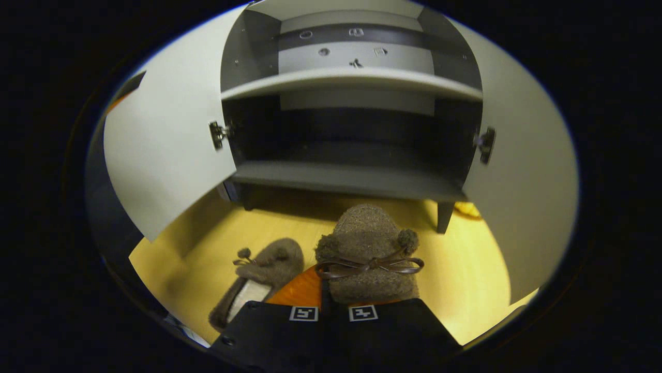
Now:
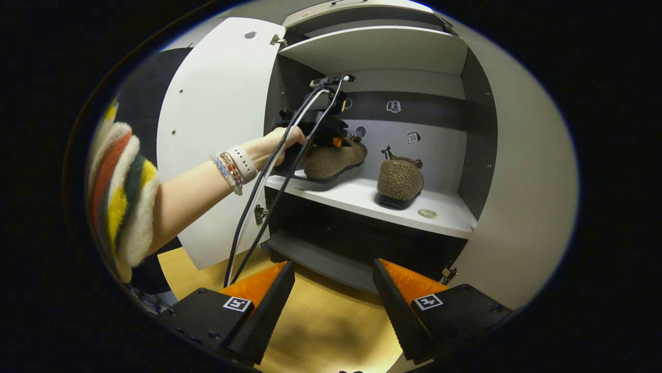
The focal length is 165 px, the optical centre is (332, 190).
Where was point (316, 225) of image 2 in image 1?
[290, 150]
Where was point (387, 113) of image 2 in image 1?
[349, 37]
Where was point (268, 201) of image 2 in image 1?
[227, 119]
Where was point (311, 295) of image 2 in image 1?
[312, 235]
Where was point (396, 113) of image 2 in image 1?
[360, 36]
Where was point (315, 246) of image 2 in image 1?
[299, 164]
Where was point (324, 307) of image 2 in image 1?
hidden
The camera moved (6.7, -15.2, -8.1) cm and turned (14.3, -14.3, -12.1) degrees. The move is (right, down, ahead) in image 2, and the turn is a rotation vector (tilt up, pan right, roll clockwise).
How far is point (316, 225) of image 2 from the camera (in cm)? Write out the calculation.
Match in image 1: (290, 150)
Lens distortion: too large to triangulate
Estimated depth ~ 53.6 cm
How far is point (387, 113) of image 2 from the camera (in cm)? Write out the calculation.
Match in image 1: (349, 37)
Lens distortion: too large to triangulate
Estimated depth ~ 44.4 cm
